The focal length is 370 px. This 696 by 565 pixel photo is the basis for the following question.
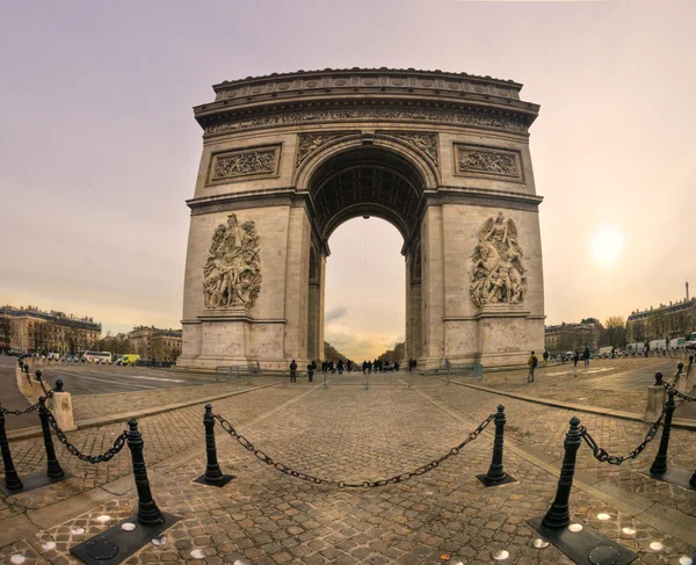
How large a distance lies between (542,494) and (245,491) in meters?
3.41

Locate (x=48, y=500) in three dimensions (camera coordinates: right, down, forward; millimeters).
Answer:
(-3194, 2323, 3939)

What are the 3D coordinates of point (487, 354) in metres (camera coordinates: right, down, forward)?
(8.33, 4.28, 22.03)

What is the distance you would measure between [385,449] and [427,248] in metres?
20.9

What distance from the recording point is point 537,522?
11.4 feet

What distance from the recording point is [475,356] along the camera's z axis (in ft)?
74.3

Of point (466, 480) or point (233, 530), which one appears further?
point (466, 480)

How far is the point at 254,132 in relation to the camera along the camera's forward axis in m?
28.1

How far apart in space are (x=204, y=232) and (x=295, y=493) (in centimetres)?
2459

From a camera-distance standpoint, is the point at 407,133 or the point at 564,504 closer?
the point at 564,504

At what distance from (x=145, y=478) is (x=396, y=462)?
10.7ft

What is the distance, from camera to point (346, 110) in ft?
90.5

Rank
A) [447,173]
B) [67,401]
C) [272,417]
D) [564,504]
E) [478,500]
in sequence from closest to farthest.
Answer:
[564,504]
[478,500]
[67,401]
[272,417]
[447,173]

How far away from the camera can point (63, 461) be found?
5.08m

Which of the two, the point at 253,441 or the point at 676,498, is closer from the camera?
the point at 676,498

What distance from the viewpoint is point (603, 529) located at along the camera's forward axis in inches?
131

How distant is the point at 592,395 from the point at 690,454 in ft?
18.2

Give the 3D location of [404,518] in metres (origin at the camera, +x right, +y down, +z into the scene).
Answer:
(0.57, 2.37, 3.72)

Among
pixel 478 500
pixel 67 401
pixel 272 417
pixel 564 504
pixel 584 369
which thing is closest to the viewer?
pixel 564 504

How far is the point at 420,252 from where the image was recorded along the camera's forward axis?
31.4 metres

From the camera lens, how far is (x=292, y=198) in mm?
25891

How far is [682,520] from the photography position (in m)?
3.41

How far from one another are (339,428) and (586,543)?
5199mm
